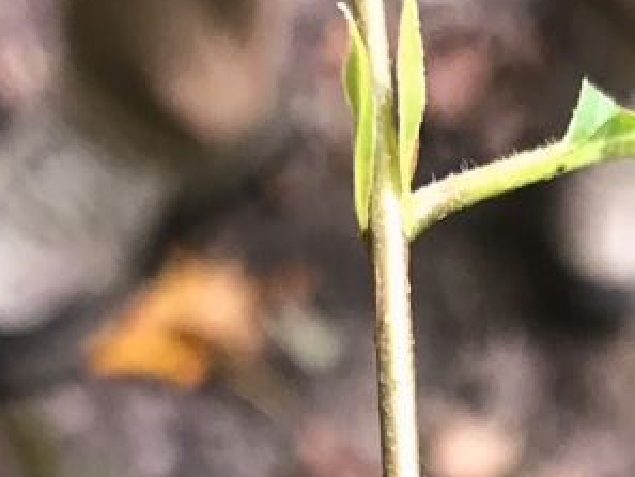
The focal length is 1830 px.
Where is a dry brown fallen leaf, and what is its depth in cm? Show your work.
Location: (182, 324)
Opposite edges: (88, 366), (259, 289)
Apparent size = √((259 − 88)² + (366 − 289)²) = 188 px
Real size ≈ 9.2 cm
Distance = focal length × real size / apparent size = 1830 × 9.2 / 188 = 89.6 cm
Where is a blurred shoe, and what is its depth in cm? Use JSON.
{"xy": [39, 255], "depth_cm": 92.1}
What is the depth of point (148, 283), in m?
0.93
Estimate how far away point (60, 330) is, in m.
0.89
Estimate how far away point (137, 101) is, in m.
0.94
